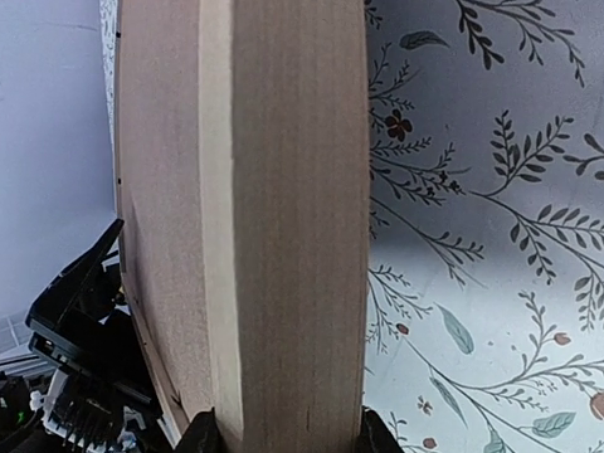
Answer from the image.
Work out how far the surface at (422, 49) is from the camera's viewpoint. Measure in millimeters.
158 mm
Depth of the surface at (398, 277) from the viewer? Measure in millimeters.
203 mm
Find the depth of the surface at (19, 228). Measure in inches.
27.5 in
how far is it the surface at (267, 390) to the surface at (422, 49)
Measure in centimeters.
14.4 cm
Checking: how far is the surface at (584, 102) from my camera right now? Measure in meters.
0.111 m
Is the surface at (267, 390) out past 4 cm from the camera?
yes
